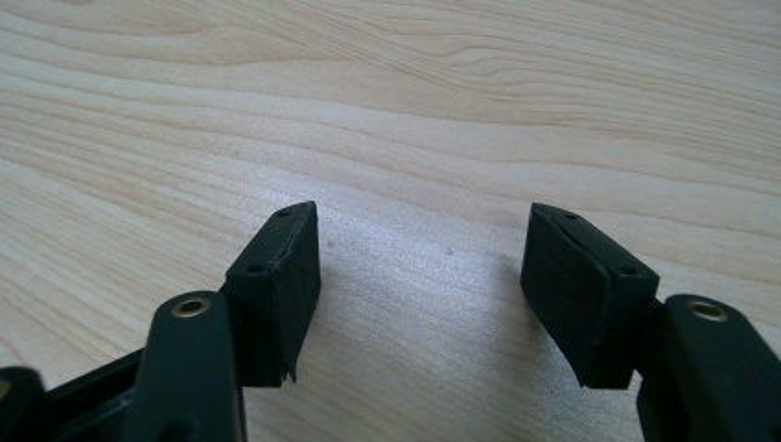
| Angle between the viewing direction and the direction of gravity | 30° |
